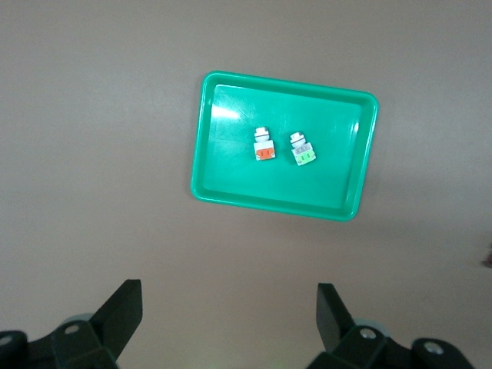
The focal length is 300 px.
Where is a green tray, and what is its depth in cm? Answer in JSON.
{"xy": [231, 176], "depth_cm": 61.5}
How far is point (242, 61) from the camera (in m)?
0.57
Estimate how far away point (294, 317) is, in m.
0.66
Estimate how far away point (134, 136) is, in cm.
60.5
